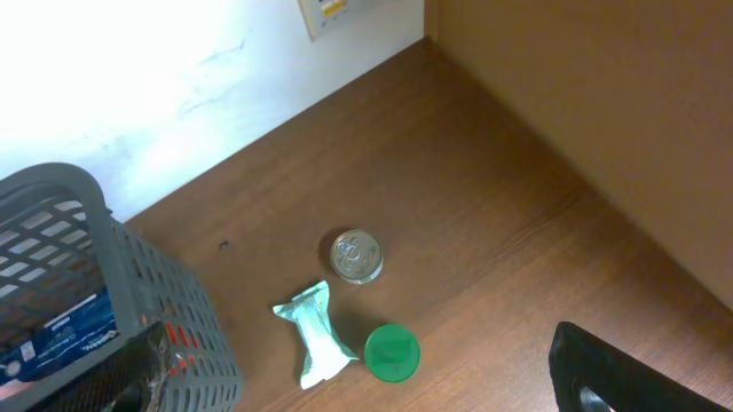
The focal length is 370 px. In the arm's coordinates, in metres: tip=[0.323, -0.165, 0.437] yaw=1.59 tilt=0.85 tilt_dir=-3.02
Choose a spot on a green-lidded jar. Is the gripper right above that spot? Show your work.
Green-lidded jar: pixel (393, 347)
Where the gripper would land: (398, 361)
Gap right in the picture ≈ -0.006 m
Gap up in the picture ≈ 0.016 m
Picture right, in the arm's axes = (cos(yaw), sin(yaw)) = (cos(1.59), sin(1.59)) = (-0.019, 1.000)
Picture up, in the arm's axes = (-sin(yaw), cos(yaw)) = (-1.000, -0.019)
Move = gap right * picture right + gap up * picture up = -0.006 * (-0.019, 1.000) + 0.016 * (-1.000, -0.019) = (-0.016, -0.006) m
Goal = tip + move = (0.323, -0.165) + (-0.016, -0.006) = (0.307, -0.171) m
Distance to move = sqrt((-0.016)^2 + (-0.006)^2) = 0.017 m
Lined up (within 0.02 m)? 0.017 < 0.02, so yes
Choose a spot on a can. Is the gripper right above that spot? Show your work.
Can: pixel (357, 259)
Where the gripper would land: (398, 361)
Gap right in the picture ≈ -0.056 m
Gap up in the picture ≈ 0.137 m
Picture right, in the arm's axes = (cos(yaw), sin(yaw)) = (cos(1.59), sin(1.59)) = (-0.019, 1.000)
Picture up, in the arm's axes = (-sin(yaw), cos(yaw)) = (-1.000, -0.019)
Move = gap right * picture right + gap up * picture up = -0.056 * (-0.019, 1.000) + 0.137 * (-1.000, -0.019) = (-0.136, -0.059) m
Goal = tip + move = (0.323, -0.165) + (-0.136, -0.059) = (0.187, -0.224) m
Distance to move = sqrt((-0.136)^2 + (-0.059)^2) = 0.148 m
Lined up (within 0.02 m)? 0.148 >= 0.02, so no
